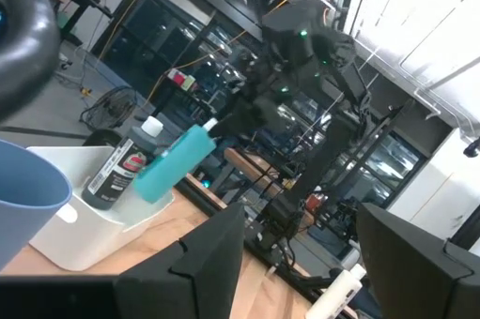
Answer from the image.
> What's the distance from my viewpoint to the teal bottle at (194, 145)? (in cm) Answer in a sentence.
Seen from the camera, the teal bottle at (194, 145) lies at a depth of 46.9 cm.
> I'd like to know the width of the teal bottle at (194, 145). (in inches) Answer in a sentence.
The teal bottle at (194, 145) is approximately 1.8 in in width.
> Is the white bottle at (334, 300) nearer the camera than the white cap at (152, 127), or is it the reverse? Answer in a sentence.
Between the white bottle at (334, 300) and the white cap at (152, 127), the lens is nearest to the white cap.
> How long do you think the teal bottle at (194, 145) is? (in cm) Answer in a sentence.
Judging from the image, the teal bottle at (194, 145) is about 13.7 cm long.
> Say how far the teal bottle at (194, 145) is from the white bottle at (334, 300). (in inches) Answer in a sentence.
The distance from the teal bottle at (194, 145) to the white bottle at (334, 300) is 17.0 in.
